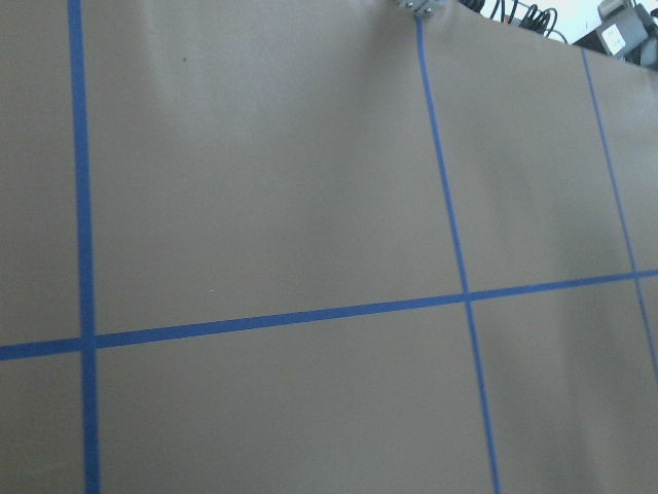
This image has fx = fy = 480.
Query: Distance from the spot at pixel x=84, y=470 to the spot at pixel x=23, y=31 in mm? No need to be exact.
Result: ~341 mm
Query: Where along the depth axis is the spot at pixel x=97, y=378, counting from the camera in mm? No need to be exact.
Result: ~354 mm
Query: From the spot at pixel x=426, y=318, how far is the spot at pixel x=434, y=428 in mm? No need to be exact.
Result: ~115 mm
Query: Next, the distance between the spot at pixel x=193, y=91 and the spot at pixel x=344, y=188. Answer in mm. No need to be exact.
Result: ~177 mm
